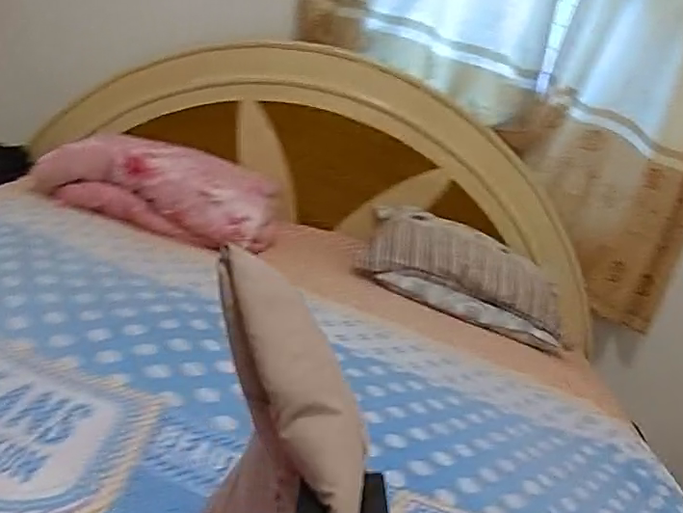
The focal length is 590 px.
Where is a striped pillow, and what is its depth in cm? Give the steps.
Location: (414, 248)
Opposite edges: (373, 234), (559, 311)
Size in pixels = sqrt((559 - 373)^2 + (311 - 234)^2) = 201 px
Physical size: about 56.7 cm
Depth = focal length * physical size / size in pixels = 590 * 56.7 / 201 = 166.4 cm
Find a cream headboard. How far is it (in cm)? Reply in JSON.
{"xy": [350, 134], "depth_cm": 166.5}
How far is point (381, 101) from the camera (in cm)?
163.2
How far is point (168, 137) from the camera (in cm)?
165.4
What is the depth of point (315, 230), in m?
1.730
